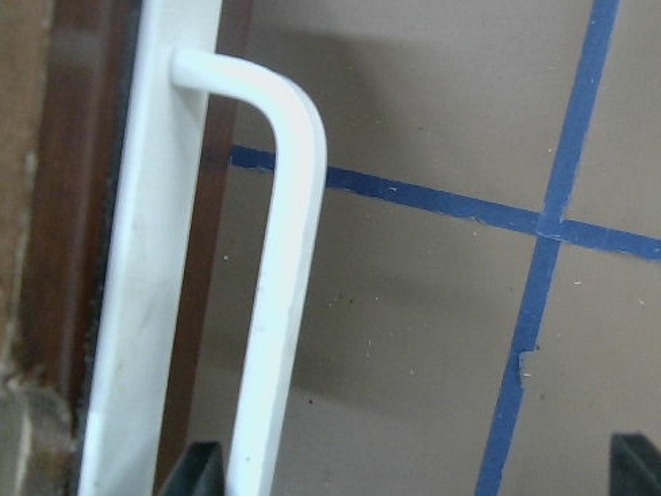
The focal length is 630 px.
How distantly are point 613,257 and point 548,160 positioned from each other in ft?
0.157

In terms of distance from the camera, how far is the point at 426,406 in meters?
0.280

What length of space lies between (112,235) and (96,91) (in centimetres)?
2.8

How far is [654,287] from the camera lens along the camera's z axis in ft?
0.817

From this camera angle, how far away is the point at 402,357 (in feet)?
0.920

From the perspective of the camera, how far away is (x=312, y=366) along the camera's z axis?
11.50 inches

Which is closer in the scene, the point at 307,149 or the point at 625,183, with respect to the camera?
the point at 307,149

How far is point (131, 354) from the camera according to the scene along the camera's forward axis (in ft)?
0.426

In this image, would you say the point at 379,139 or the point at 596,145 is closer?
the point at 596,145

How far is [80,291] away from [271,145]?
0.572 feet

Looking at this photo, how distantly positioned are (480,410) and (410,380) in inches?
1.30

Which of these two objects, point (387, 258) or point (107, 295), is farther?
point (387, 258)

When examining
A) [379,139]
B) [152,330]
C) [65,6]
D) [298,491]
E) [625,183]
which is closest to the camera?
[65,6]

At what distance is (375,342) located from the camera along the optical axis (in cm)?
28.3

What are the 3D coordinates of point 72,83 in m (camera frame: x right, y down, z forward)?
(-0.044, -0.028, 0.109)

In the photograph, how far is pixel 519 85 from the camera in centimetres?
25.4

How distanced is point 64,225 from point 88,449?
0.045 m

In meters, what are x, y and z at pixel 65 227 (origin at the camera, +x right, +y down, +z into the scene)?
(-0.047, -0.004, 0.115)

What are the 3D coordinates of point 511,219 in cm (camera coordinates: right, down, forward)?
(7.6, -1.2, 26.1)

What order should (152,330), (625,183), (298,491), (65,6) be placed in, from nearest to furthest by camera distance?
(65,6) < (152,330) < (625,183) < (298,491)

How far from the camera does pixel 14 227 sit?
0.108 meters

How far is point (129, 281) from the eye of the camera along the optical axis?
0.410 ft

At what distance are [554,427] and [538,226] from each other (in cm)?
8.7
